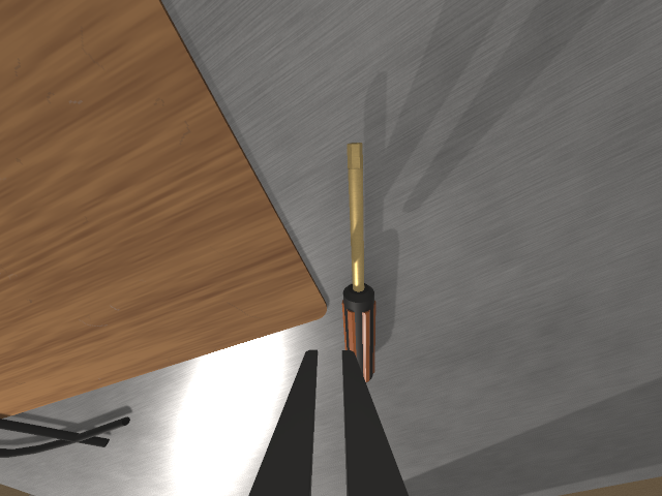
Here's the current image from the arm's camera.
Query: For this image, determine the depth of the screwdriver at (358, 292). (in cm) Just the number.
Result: 12.8
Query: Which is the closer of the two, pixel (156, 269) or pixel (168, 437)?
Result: pixel (156, 269)
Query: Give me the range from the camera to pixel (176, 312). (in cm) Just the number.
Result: 14.9
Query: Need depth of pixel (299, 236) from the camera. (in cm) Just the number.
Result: 12.7
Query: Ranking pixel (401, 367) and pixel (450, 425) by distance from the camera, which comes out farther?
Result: pixel (450, 425)
